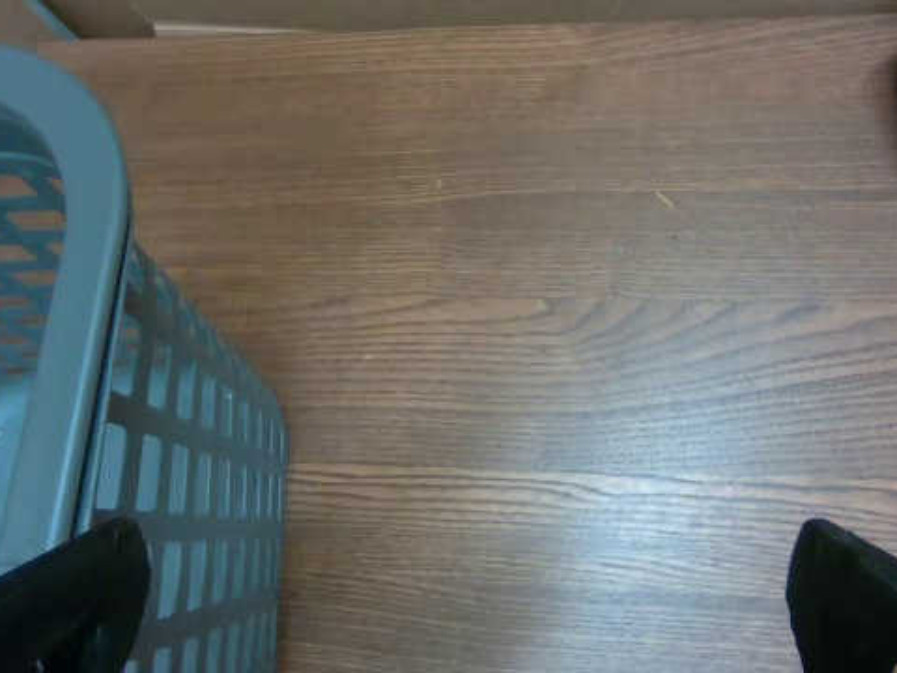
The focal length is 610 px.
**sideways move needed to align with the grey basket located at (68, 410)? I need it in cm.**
9.6 left

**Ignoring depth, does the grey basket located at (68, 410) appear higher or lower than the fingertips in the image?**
higher

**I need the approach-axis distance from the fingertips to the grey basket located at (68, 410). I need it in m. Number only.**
0.055

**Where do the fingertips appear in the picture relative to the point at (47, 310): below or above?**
below

